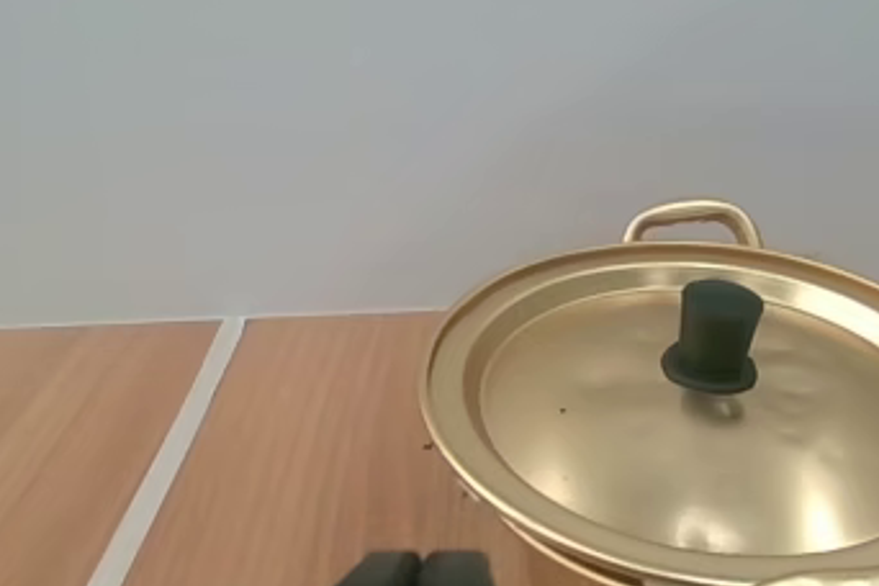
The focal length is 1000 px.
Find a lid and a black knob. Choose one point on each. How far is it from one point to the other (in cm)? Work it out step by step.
Lid: pixel (695, 412), depth ≈ 27.5 cm
Black knob: pixel (710, 361), depth ≈ 27.8 cm
Offset across the image ≈ 1.5 cm
Depth offset = 27.8 - 27.5 = 0.3 cm
Total distance = √(offset across the image² + depth offset²) = √(1.5² + 0.3²) = 1.5 cm
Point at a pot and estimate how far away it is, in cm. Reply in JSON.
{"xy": [767, 481], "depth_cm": 25.2}
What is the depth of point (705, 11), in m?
0.43
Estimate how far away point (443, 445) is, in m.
0.26
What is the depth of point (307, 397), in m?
0.44
